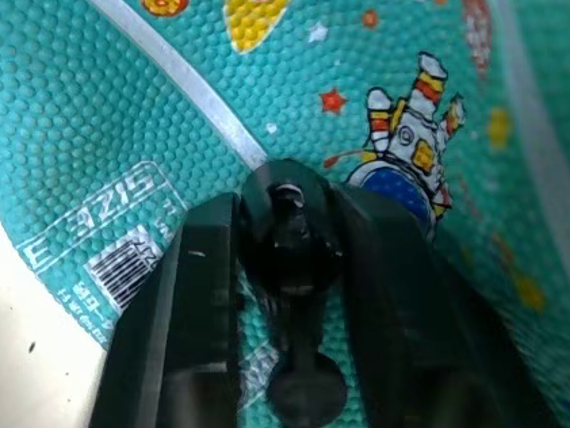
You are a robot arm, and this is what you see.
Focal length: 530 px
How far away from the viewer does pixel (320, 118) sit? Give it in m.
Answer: 0.101
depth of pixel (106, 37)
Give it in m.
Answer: 0.086
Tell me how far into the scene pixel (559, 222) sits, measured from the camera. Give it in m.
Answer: 0.069
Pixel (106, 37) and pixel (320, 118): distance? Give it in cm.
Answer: 4.2
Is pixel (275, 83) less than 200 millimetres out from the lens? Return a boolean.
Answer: true
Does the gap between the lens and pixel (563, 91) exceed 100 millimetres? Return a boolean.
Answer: false
